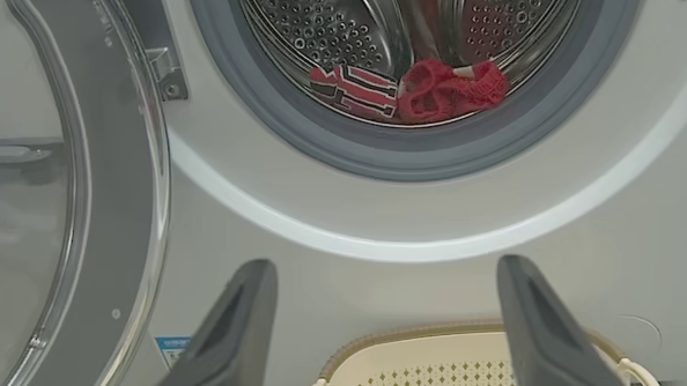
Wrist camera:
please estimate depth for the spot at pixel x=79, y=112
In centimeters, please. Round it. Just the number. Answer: 30
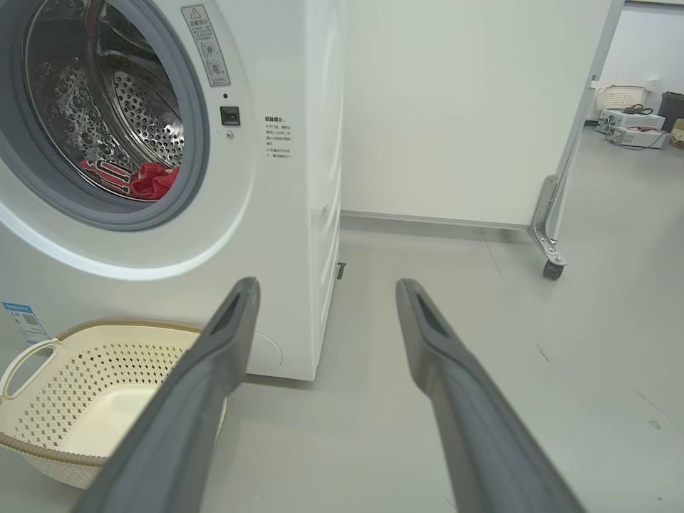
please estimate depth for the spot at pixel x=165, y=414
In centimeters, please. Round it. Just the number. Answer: 7
